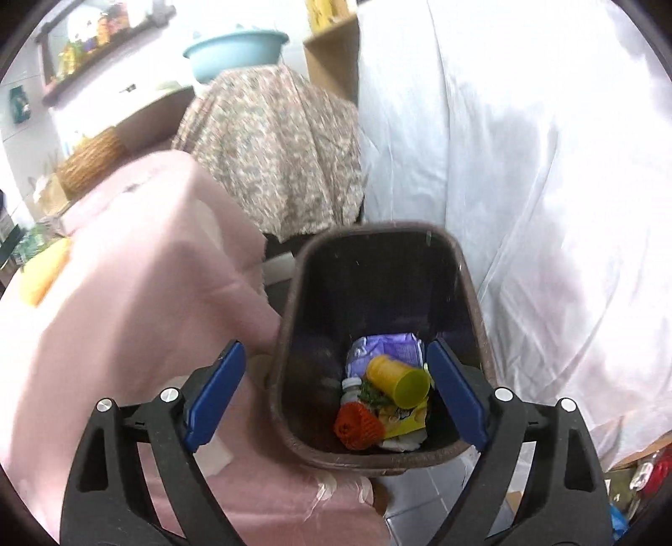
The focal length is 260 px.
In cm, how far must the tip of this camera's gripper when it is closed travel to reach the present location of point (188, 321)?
9.5

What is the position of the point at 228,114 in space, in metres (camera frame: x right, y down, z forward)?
(-0.283, -0.412, 0.543)

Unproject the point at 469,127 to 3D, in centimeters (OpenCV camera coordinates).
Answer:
(14.8, -16.0, 22.7)

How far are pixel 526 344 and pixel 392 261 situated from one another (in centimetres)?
22.7

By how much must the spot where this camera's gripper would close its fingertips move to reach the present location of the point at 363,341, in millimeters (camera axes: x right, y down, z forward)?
(54, 106, 388)

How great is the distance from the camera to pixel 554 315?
16.4cm

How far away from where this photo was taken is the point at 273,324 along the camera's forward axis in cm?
27.1

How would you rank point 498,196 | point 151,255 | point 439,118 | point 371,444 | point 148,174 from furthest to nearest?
1. point 371,444
2. point 439,118
3. point 148,174
4. point 498,196
5. point 151,255

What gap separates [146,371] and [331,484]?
26.3 centimetres

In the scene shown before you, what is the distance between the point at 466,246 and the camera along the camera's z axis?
0.294 meters

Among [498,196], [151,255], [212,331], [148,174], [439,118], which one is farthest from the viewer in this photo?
[439,118]

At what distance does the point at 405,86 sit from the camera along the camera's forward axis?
12.35 inches

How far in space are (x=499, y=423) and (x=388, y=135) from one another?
0.450 m

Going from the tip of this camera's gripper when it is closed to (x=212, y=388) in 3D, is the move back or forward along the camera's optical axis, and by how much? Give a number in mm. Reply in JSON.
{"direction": "back", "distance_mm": 52}

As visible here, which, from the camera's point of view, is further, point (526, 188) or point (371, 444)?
point (371, 444)

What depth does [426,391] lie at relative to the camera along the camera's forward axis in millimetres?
360

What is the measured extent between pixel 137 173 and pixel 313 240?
0.974ft

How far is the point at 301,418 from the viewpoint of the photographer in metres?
0.251

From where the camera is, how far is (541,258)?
17.6 cm

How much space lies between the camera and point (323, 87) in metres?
0.922

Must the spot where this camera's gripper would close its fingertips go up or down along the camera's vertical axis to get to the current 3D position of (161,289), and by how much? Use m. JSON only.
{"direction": "up", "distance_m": 0.027}

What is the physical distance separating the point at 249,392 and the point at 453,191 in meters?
0.326

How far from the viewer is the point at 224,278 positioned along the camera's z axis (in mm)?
189

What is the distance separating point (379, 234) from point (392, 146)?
178 mm

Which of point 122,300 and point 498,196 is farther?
point 498,196

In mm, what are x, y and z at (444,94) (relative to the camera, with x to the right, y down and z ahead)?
(145, -238, 264)

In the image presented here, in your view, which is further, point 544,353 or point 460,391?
point 544,353
